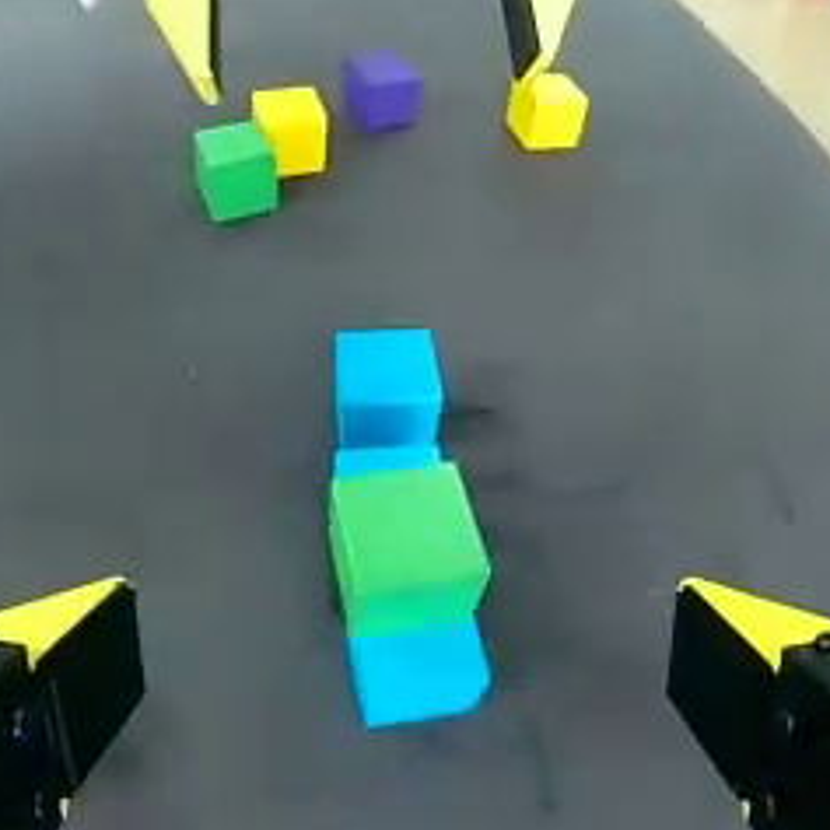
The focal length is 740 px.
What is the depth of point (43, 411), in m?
0.232
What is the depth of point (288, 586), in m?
0.204
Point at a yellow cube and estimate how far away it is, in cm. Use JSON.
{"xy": [288, 113], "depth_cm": 32.5}
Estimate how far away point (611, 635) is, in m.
0.205
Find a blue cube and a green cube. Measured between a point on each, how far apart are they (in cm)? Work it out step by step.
Blue cube: at (390, 393), depth ≈ 22.3 cm
Green cube: at (404, 534), depth ≈ 15.7 cm
Gap in the image plane ≈ 2.6 cm
Depth gap = 22.3 - 15.7 = 6.6 cm
Distance = √(gap in the image plane² + depth gap²) = √(2.6² + 6.6²) = 7.1 cm
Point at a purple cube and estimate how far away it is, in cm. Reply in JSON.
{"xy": [383, 78], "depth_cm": 35.8}
